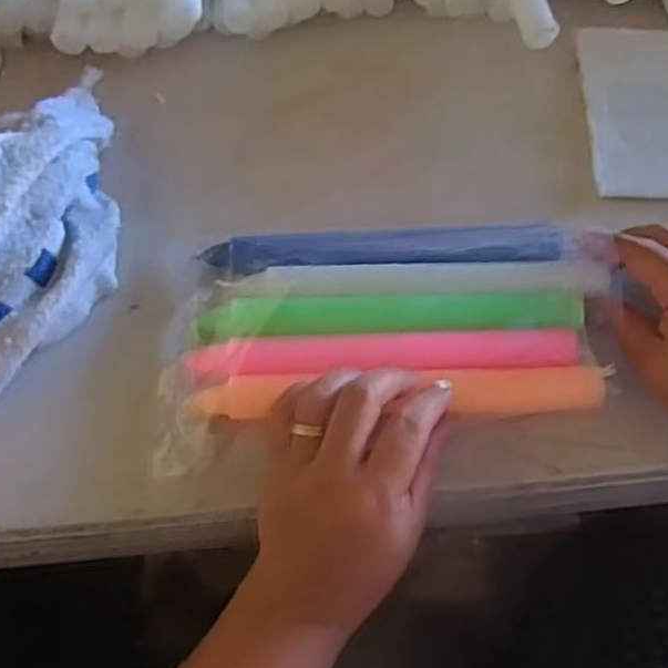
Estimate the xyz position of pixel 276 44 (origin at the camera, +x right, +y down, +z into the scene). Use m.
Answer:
(-0.040, -0.215, 0.579)

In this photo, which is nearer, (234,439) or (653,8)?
(234,439)

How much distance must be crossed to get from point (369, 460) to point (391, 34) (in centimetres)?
34.9

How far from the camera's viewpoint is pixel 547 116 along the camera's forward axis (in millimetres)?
508

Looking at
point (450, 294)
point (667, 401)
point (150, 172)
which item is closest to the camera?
point (667, 401)

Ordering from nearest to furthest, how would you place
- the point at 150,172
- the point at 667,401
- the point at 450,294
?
1. the point at 667,401
2. the point at 450,294
3. the point at 150,172

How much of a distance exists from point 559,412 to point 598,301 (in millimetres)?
62

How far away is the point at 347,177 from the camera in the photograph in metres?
0.511

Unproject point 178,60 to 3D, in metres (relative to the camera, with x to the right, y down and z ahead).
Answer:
(-0.111, -0.202, 0.580)

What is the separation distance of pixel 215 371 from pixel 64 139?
171mm

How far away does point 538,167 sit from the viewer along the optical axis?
1.588 feet

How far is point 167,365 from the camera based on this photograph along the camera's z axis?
0.427m

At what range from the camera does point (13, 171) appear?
0.444m

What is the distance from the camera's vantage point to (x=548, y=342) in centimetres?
41.1

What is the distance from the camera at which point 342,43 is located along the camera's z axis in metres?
0.568

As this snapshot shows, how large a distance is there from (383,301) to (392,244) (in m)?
0.034

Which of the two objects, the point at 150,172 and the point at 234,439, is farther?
the point at 150,172

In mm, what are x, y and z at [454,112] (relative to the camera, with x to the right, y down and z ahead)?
(83, -149, 514)

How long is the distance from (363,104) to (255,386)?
0.234 metres

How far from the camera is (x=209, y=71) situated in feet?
1.874

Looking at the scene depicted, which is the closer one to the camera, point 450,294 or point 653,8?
point 450,294

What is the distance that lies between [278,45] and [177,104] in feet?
0.293

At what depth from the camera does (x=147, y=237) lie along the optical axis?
0.492 meters
